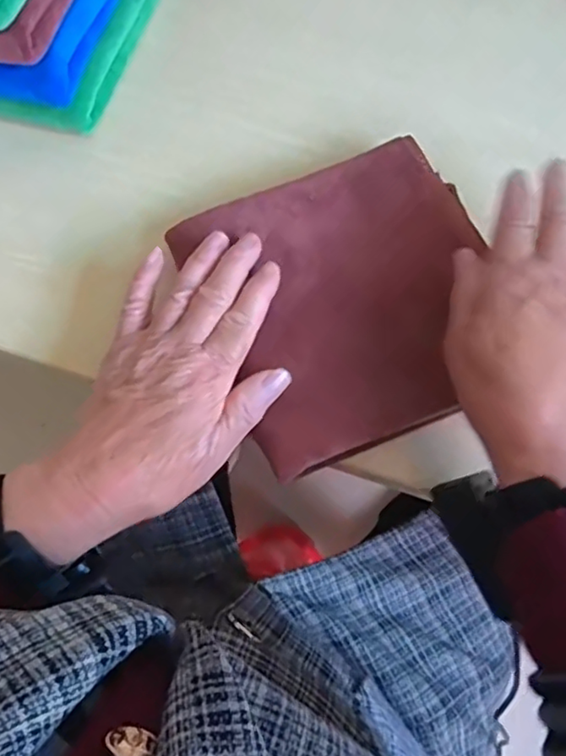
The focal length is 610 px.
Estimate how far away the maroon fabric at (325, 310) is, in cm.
34.7
